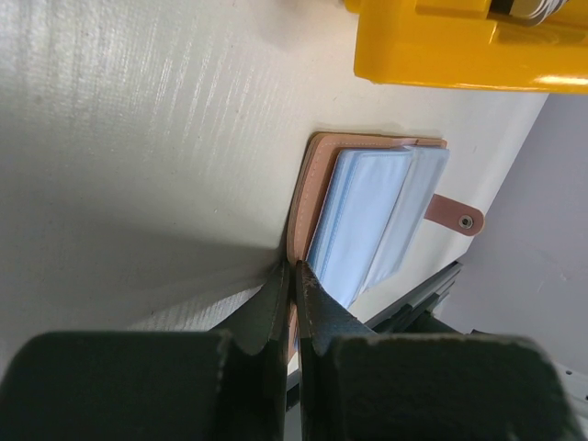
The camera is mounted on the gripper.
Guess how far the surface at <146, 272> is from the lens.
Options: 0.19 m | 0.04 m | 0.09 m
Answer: 0.09 m
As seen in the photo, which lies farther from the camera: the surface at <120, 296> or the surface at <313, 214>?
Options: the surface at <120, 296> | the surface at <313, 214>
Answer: the surface at <313, 214>
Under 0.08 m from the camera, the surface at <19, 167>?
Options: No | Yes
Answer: Yes
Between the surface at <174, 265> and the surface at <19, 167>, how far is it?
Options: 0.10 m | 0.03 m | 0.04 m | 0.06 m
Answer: 0.04 m
